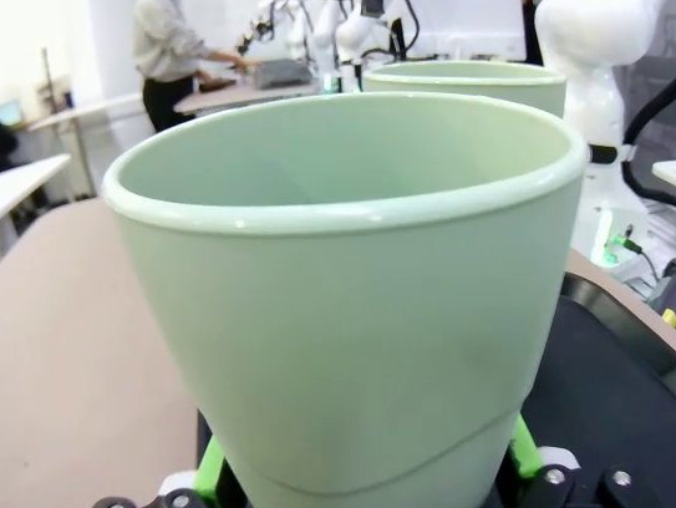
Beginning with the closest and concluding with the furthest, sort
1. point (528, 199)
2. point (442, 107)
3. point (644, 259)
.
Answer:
point (528, 199), point (442, 107), point (644, 259)

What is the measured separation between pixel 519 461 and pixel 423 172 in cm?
7.5

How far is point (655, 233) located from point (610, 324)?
57.0cm

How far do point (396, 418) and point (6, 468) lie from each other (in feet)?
0.834

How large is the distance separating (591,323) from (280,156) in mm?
244

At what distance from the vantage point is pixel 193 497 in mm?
86

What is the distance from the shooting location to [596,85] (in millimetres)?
498

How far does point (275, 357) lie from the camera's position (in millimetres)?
55

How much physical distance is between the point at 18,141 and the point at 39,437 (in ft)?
12.317

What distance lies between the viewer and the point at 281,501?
81 millimetres

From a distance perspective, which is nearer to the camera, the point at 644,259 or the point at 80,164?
the point at 644,259

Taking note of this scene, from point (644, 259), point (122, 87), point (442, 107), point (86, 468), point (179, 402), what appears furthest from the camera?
point (122, 87)

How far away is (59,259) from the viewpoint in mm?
432

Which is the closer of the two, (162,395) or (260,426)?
(260,426)

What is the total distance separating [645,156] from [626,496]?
3.693 m

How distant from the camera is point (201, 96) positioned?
2.036 m

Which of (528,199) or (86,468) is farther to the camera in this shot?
(86,468)

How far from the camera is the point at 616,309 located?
257mm

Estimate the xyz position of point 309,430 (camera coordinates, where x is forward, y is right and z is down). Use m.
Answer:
(0.063, -0.004, 0.026)

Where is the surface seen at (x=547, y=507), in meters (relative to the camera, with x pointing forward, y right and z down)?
(0.075, 0.042, 0.051)

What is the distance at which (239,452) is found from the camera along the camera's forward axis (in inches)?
2.96

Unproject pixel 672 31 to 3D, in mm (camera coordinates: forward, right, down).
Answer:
(2193, 2255, -1517)

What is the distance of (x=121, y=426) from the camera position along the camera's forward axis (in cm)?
22.3
